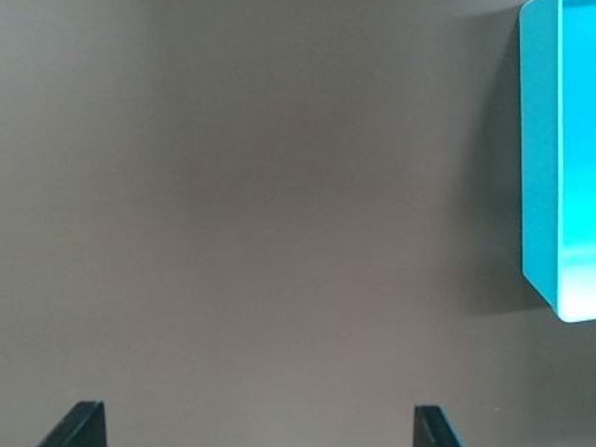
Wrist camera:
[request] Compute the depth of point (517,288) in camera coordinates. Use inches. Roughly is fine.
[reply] 24 in
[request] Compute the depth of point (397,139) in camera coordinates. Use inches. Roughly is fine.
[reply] 22 in
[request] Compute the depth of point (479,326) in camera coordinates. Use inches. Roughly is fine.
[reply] 25 in
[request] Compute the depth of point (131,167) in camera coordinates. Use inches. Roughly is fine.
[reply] 22 in
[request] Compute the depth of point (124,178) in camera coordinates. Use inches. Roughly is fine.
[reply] 22 in
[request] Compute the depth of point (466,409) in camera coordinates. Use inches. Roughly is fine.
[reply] 26 in
